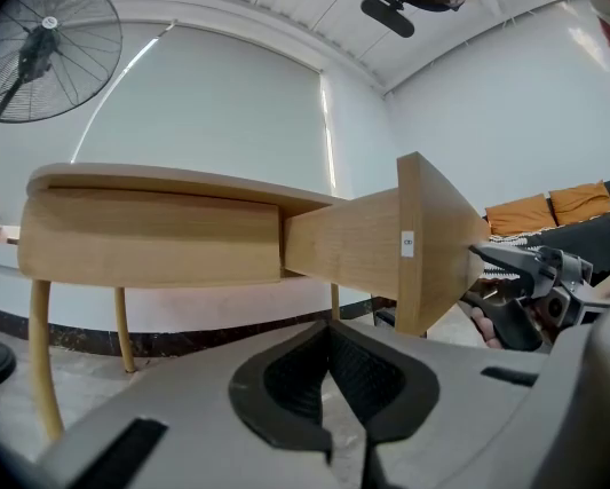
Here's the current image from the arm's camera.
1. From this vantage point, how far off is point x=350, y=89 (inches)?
56.0
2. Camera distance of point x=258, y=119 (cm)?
104.9
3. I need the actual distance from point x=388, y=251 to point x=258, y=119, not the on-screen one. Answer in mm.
1347
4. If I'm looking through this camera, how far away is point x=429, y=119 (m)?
1.421
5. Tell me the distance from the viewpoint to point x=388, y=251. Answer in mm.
113
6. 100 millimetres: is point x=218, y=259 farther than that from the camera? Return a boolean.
True
